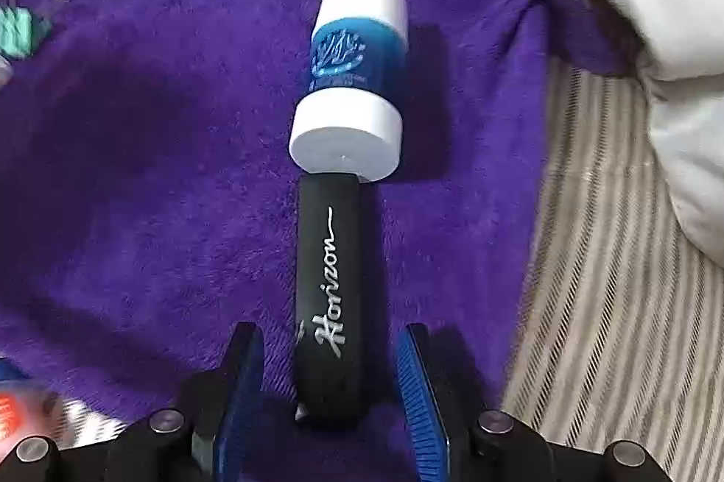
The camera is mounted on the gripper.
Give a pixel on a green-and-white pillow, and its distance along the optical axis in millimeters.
Not visible.
Measure the width of the black case from the image. Roughly is fine.
20 mm.
